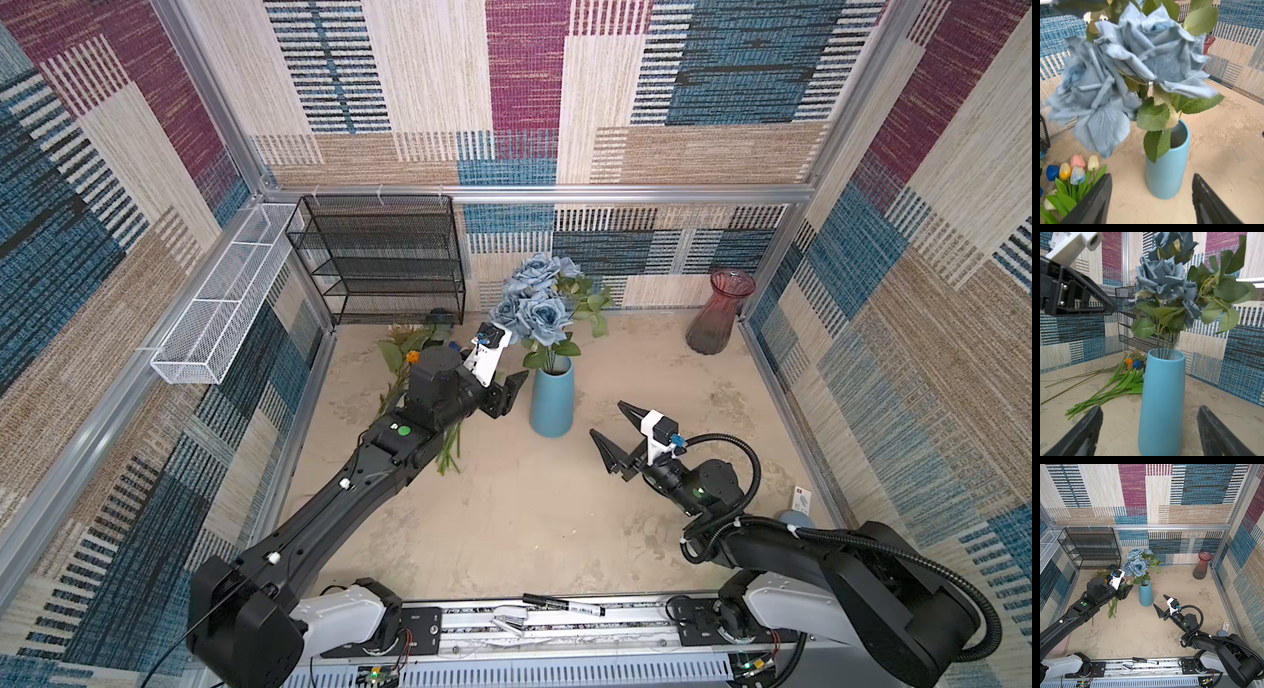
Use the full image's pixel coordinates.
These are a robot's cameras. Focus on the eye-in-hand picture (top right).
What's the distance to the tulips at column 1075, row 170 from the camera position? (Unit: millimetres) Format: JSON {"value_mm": 342}
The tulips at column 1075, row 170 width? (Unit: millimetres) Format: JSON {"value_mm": 37}
